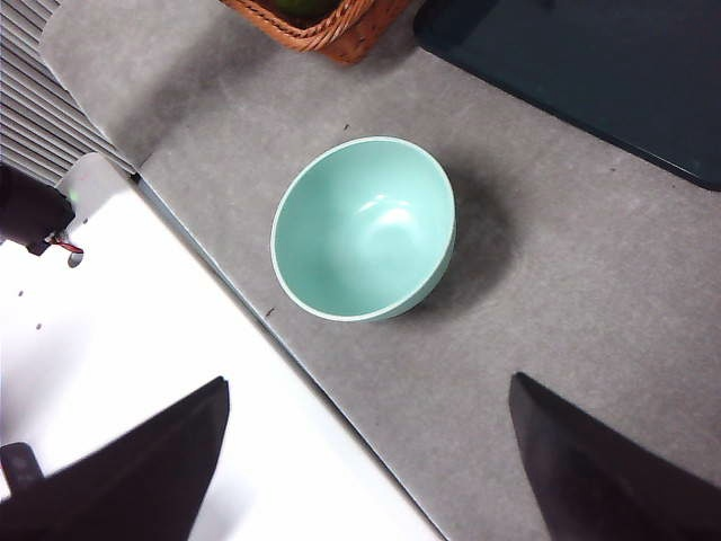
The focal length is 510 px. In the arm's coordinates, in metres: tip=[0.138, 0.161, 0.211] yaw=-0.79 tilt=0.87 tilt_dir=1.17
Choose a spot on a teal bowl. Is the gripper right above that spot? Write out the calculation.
Teal bowl: pixel (364, 236)
Going straight down, the gripper lands at: (510, 450)
Error right in the picture ≈ -0.084 m
Error up in the picture ≈ 0.145 m
Picture right, in the arm's axes = (cos(yaw), sin(yaw)) = (cos(-0.79), sin(-0.79)) = (0.704, -0.710)
Picture up, in the arm's axes = (-sin(yaw), cos(yaw)) = (0.710, 0.704)
Move = error right × picture right + error up × picture up = -0.084 × (0.704, -0.710) + 0.145 × (0.710, 0.704) = (0.044, 0.162) m
Target = tip + move = (0.138, 0.161) + (0.044, 0.162) = (0.182, 0.323) m
Length of the move = √(0.044² + 0.162²) = 0.168 m
Lined up (within 0.02 m)? 0.168 ≥ 0.02, so no
